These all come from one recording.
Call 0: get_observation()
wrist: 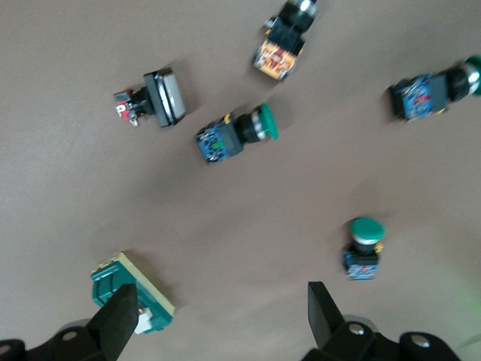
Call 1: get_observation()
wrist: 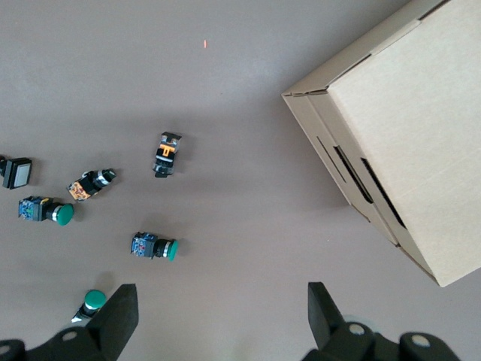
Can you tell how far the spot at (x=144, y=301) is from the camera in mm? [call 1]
587 mm
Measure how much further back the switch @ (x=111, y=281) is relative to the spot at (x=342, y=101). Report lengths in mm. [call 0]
57 mm
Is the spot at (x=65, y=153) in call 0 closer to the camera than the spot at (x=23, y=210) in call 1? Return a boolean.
True
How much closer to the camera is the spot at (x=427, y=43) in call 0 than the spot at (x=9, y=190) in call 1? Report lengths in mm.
240 mm
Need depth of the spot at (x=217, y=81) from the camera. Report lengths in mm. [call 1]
477 mm
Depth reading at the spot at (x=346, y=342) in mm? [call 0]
97 mm
